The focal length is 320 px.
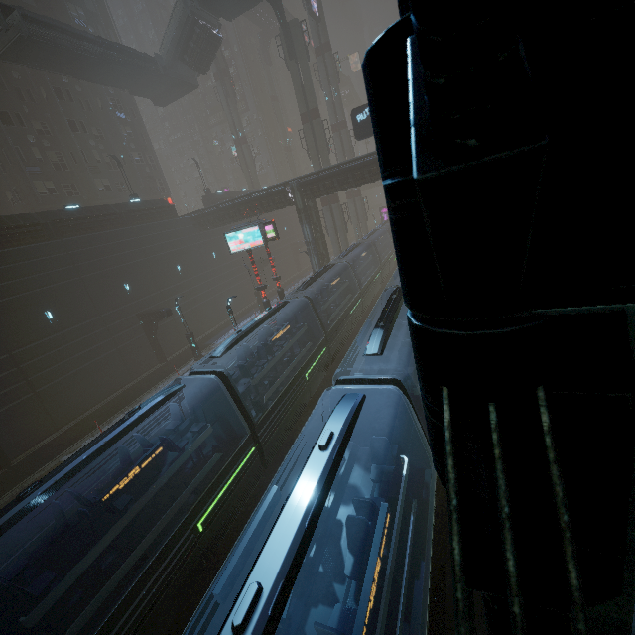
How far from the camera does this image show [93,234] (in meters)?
24.8

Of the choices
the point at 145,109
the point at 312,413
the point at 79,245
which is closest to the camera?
the point at 312,413

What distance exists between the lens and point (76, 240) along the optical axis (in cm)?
2370

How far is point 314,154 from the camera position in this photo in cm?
3634

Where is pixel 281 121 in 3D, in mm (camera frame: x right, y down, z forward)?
(-7239, -39172, 63469)

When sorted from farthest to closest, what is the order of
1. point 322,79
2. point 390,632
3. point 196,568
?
point 322,79, point 196,568, point 390,632

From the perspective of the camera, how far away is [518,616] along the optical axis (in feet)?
2.18

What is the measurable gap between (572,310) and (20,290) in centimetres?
2791

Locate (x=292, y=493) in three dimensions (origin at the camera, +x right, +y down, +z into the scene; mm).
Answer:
(-413, 2873, 5180)

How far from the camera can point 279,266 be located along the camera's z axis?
49031 mm

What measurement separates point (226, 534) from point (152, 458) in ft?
18.3

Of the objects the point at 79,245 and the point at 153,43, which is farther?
the point at 153,43

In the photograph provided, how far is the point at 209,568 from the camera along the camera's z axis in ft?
36.2

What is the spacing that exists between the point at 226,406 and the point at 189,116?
78041 millimetres

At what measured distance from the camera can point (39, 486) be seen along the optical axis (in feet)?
24.1

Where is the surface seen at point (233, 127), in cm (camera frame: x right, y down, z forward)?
(-1299, -2944, 4919)

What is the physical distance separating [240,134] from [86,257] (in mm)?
34925

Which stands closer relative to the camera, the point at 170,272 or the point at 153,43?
the point at 170,272

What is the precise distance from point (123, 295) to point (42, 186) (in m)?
15.4

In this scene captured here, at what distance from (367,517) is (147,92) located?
154 feet

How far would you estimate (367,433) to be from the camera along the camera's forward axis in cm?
880

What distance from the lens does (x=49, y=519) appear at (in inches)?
541

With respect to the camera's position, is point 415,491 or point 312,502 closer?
point 312,502
